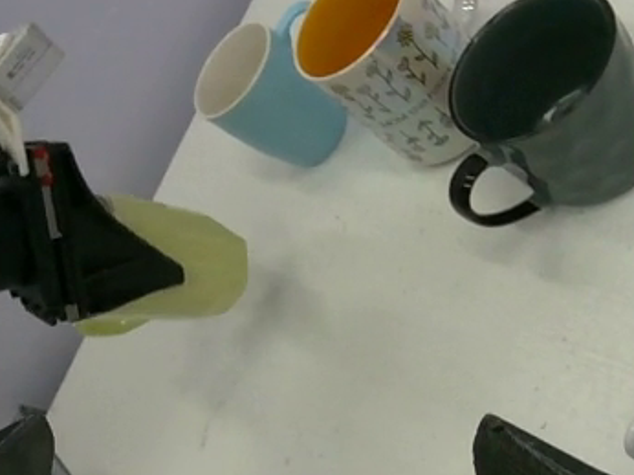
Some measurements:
Tell me if the surface at <629, 351> is nearer to the camera than 50 centimeters.
Answer:
yes
Could you estimate how far the surface at <120, 259> is from the camera? Roughly is fine.
Answer:
42 centimeters
Range to the surface at <129, 32>? Roughly is fine.
Answer:
77 centimeters
How far would I have to move to get from the surface at <360, 191> to the surface at <629, 351> in a straight line? Roughly is fine.
Answer:
24 centimeters
Find the distance between the surface at <202, 184> and the camera. Roughly is fine.
Answer:
72 centimeters
Please report the distance between the lens and the surface at <360, 191>. Roughly is fine.
Answer:
56 centimeters
